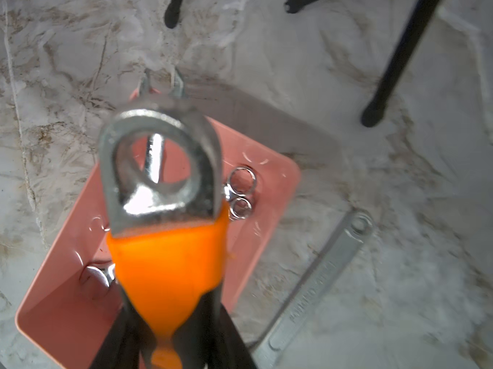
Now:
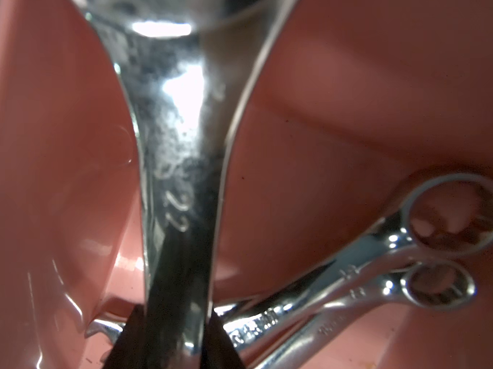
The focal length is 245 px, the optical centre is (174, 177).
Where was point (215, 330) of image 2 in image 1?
on the gripper
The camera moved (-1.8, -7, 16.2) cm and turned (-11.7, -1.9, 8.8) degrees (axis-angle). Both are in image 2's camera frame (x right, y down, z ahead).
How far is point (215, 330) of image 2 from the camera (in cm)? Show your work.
Match in image 1: it moves with the camera, so can't triangulate
Depth by eye ≈ 7.6 cm
